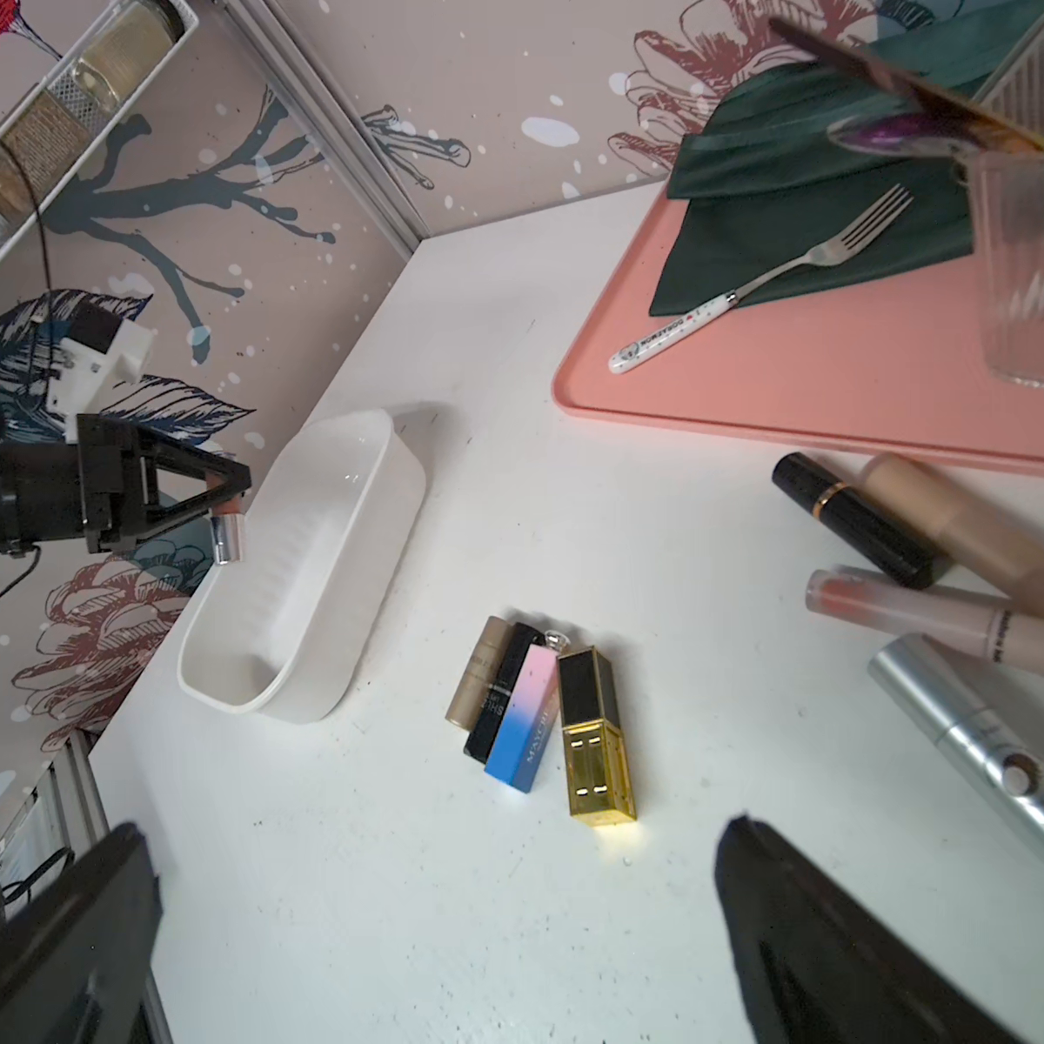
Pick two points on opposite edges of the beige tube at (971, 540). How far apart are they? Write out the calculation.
True span ≈ 2.4 cm
Edge pixels: (957, 561), (994, 509)
Span in pixels = √((994 − 957)² + (561 − 509)²) = 64 px
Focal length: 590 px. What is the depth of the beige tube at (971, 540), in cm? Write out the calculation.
Distance = focal length × true span / span in pixels = 590 × 2.4 / 64 = 22.1 cm
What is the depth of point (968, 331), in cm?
28.5
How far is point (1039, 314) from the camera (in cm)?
23.5
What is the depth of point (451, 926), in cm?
30.1
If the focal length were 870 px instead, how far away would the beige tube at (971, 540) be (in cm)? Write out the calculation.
Distance = focal length × true span / span in pixels = 870 × 2.4 / 64 = 32.6 cm
